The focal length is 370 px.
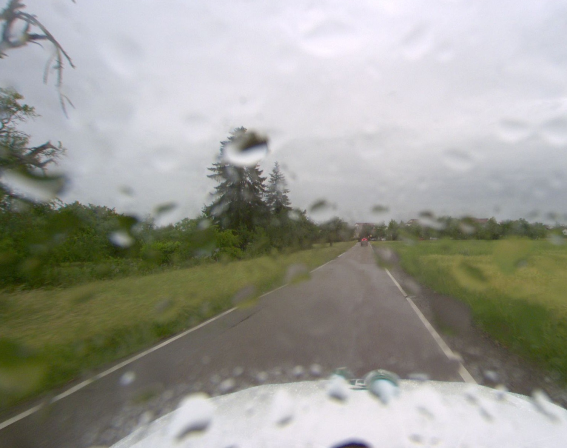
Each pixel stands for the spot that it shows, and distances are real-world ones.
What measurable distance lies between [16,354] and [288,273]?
14.2 m

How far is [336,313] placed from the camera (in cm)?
786

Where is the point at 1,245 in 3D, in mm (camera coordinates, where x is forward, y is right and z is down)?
(15153, -9555, 797)

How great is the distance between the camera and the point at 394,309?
772cm

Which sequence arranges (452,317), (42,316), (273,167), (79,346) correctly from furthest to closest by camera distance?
1. (273,167)
2. (42,316)
3. (452,317)
4. (79,346)

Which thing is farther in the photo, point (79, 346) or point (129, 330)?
point (129, 330)

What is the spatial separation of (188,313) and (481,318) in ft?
19.9

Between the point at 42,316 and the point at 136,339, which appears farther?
the point at 42,316

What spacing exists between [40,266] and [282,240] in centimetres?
3956

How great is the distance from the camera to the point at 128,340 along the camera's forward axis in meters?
6.67

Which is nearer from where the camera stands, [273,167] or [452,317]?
[452,317]

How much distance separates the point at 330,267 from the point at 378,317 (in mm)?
15479

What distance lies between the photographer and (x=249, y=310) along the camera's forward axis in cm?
885

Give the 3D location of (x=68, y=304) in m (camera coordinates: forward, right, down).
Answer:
(9.34, -4.65, 1.80)

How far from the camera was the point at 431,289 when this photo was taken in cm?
1020

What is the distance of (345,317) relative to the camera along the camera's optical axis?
7.13m

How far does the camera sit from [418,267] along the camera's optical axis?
14736 millimetres

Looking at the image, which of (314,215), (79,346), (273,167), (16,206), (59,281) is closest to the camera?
(79,346)

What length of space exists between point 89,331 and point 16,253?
1214cm

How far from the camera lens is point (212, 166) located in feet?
185

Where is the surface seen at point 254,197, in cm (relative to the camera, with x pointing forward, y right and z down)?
(5466, -369, -374)

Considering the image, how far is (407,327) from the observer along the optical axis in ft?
19.9

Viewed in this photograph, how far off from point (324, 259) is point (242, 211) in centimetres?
2512
